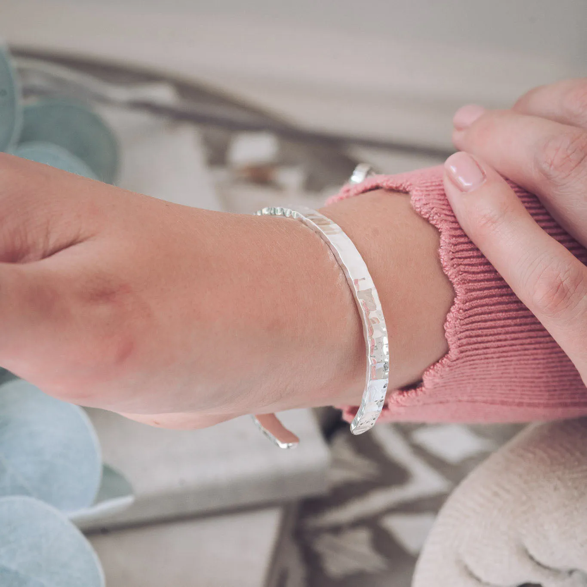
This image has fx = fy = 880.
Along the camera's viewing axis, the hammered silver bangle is 217 millimeters out.
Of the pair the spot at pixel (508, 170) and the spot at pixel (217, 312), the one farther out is the spot at pixel (508, 170).
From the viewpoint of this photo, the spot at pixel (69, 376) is 180 millimeters away.
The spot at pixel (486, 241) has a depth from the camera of 234 millimeters.
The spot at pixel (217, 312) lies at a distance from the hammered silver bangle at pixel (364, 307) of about 40 millimeters.
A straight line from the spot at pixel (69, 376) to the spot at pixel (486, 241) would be 115 millimeters long.
